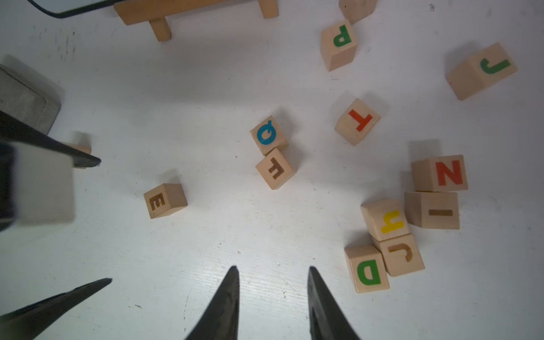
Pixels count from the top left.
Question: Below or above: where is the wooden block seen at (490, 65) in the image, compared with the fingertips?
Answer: above

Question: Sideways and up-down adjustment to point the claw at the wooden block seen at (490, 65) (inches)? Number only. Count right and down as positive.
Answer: +7.6, -3.5

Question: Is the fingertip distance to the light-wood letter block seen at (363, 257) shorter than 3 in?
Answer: no

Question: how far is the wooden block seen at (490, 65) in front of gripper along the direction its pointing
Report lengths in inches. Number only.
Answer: 5.1

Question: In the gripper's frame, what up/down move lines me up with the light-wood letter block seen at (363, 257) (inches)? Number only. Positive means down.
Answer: +2.3

